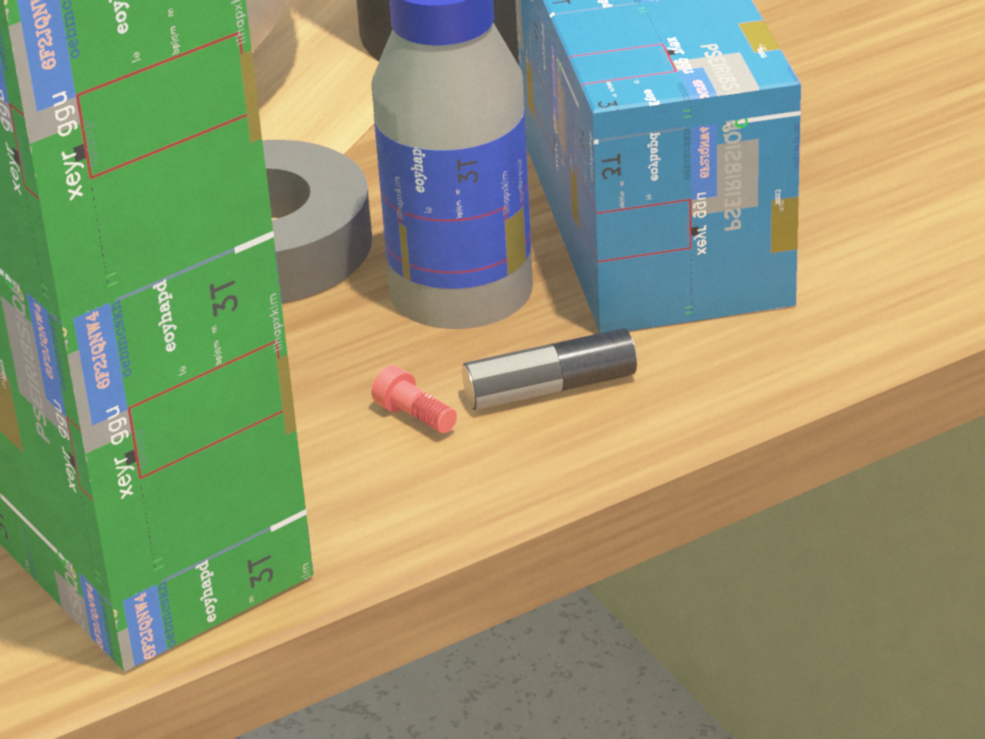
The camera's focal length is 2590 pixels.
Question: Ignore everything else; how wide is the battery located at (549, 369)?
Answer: 1.4 cm

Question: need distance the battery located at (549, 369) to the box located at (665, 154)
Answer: 7.1 cm

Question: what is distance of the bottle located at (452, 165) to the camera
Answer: 75.9 cm

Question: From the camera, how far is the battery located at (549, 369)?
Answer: 75.5 cm

